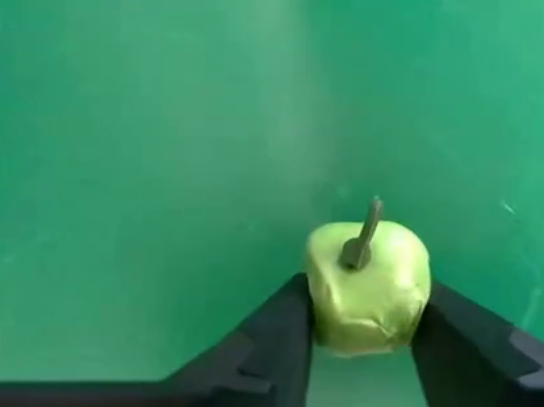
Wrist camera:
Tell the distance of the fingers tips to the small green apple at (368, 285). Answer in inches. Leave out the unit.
0.9
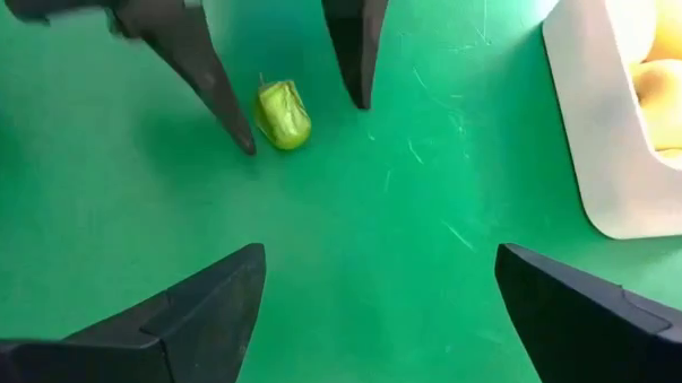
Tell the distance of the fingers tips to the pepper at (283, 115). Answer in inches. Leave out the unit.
4.5
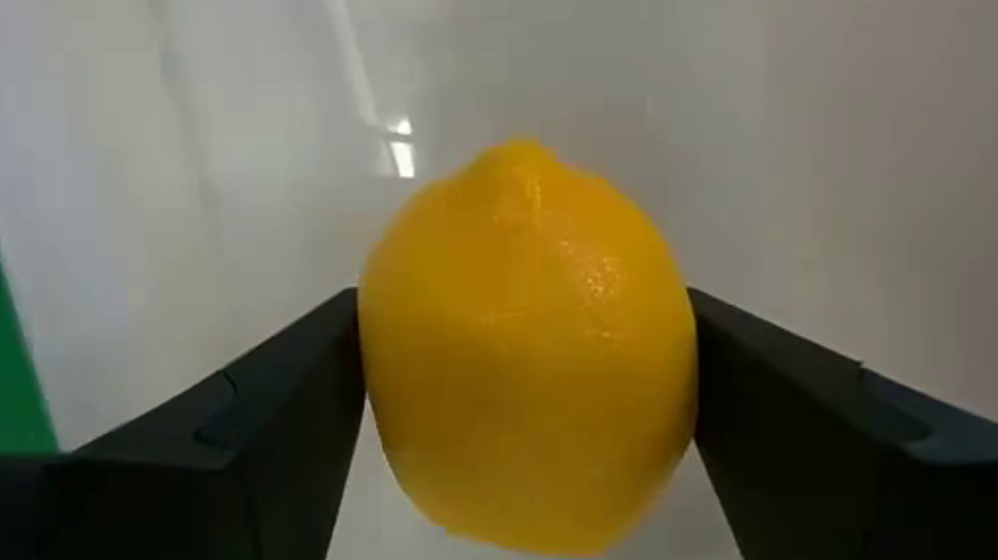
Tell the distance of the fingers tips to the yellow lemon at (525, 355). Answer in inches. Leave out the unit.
1.3
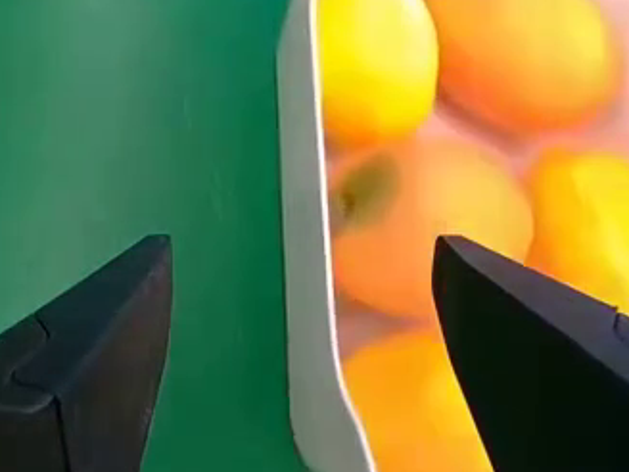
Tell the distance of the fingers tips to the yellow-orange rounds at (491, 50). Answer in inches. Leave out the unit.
5.6
